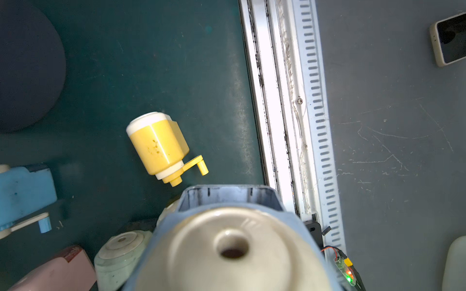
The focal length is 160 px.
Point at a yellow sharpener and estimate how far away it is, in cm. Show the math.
Pixel: (159, 143)
Opposite edges: (148, 113), (180, 175)
Size in pixels = √((180 - 148)² + (175 - 113)²) = 70 px
True size ≈ 7.8 cm
Distance = focal length × true size / size in pixels = 160 × 7.8 / 70 = 17.8 cm
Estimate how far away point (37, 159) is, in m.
0.242
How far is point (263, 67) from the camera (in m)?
0.278
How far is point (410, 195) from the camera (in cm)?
31.8
